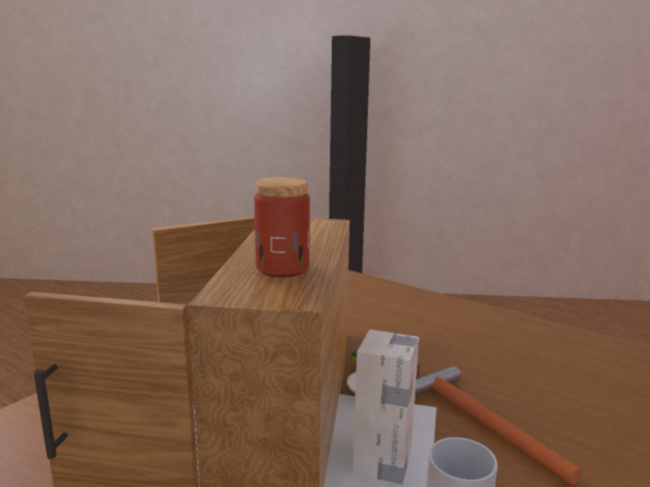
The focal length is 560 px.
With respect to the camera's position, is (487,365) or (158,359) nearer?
(158,359)

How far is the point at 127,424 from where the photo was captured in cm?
71.1

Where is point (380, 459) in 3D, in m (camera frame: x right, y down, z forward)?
(0.077, 0.301, 0.784)

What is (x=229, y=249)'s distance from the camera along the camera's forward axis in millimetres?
1032

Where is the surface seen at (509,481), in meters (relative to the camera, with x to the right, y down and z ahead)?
(0.262, 0.337, 0.799)

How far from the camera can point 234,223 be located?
40.26 inches

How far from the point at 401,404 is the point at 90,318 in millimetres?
408

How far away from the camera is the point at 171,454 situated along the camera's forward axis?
71.4 cm

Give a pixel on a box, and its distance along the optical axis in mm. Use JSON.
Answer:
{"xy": [384, 405], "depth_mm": 757}

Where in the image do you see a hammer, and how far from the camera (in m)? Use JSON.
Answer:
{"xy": [496, 423], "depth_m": 0.895}

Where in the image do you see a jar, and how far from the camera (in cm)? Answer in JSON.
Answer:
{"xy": [282, 226], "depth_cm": 72.3}

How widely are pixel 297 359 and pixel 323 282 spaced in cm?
11.5

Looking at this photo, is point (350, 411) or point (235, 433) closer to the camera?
point (235, 433)

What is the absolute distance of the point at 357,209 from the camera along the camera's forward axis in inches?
115.85

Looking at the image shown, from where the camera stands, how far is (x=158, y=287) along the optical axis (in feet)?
3.234

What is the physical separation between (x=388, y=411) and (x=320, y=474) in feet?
0.394

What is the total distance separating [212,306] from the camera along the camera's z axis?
0.656 metres

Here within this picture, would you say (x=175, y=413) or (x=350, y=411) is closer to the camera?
(x=175, y=413)

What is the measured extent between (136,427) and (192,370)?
11.2 cm

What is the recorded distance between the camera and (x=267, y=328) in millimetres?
655
